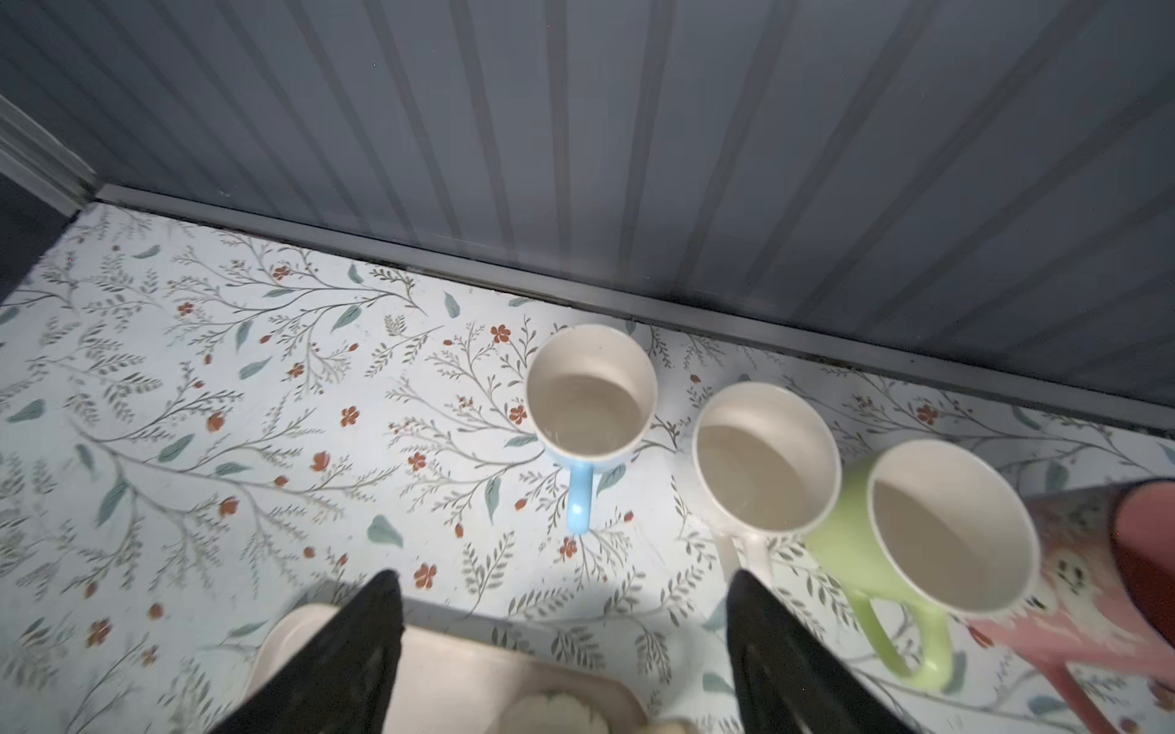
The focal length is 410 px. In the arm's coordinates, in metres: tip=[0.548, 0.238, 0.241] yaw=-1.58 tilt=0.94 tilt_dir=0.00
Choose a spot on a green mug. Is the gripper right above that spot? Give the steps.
Green mug: at (838, 528)
Spot straight below the gripper: (576, 592)
Error right in the picture ≈ 0.159 m
Error up in the picture ≈ 0.032 m
Picture right, in the arm's axes = (cos(yaw), sin(yaw)) = (cos(-1.58), sin(-1.58)) = (-0.009, -1.000)
Picture up, in the arm's axes = (-sin(yaw), cos(yaw)) = (1.000, -0.009)
Move = error right × picture right + error up × picture up = 0.159 × (-0.009, -1.000) + 0.032 × (1.000, -0.009) = (0.031, -0.159) m
Target = tip + move = (0.548, 0.238) + (0.031, -0.159) = (0.579, 0.079) m
Length of the move = √(0.031² + (-0.159)²) = 0.162 m
Lined up (within 0.02 m)? 0.162 ≥ 0.02, so no
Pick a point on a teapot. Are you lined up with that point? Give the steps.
Teapot: at (554, 706)
Spot straight below the gripper: (576, 592)
Error right in the picture ≈ -0.013 m
Error up in the picture ≈ -0.054 m
Picture right, in the arm's axes = (cos(yaw), sin(yaw)) = (cos(-1.58), sin(-1.58)) = (-0.009, -1.000)
Picture up, in the arm's axes = (-sin(yaw), cos(yaw)) = (1.000, -0.009)
Move = error right × picture right + error up × picture up = -0.013 × (-0.009, -1.000) + (-0.054) × (1.000, -0.009) = (-0.054, 0.013) m
Target = tip + move = (0.548, 0.238) + (-0.054, 0.013) = (0.494, 0.251) m
Length of the move = √((-0.054)² + 0.013²) = 0.056 m
Lined up (within 0.02 m)? 0.056 ≥ 0.02, so no
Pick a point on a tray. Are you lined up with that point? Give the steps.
Tray: at (446, 673)
Spot straight below the gripper: (576, 592)
Error right in the picture ≈ -0.087 m
Error up in the picture ≈ -0.046 m
Picture right, in the arm's axes = (cos(yaw), sin(yaw)) = (cos(-1.58), sin(-1.58)) = (-0.009, -1.000)
Picture up, in the arm's axes = (-sin(yaw), cos(yaw)) = (1.000, -0.009)
Move = error right × picture right + error up × picture up = -0.087 × (-0.009, -1.000) + (-0.046) × (1.000, -0.009) = (-0.045, 0.087) m
Target = tip + move = (0.548, 0.238) + (-0.045, 0.087) = (0.503, 0.325) m
Length of the move = √((-0.045)² + 0.087²) = 0.098 m
Lined up (within 0.02 m)? 0.098 ≥ 0.02, so no
